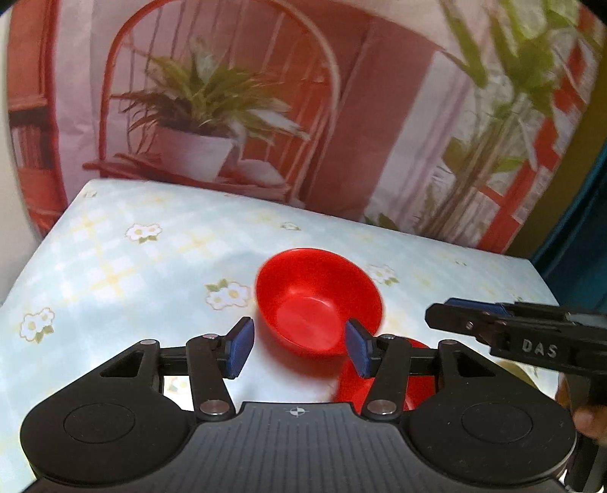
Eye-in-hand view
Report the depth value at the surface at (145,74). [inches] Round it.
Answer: It's roughly 13 inches from the lens.
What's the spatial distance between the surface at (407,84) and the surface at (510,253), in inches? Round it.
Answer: Roughly 20 inches.
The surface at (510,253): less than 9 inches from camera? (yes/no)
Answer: no
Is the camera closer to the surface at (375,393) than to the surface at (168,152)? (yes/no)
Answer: yes
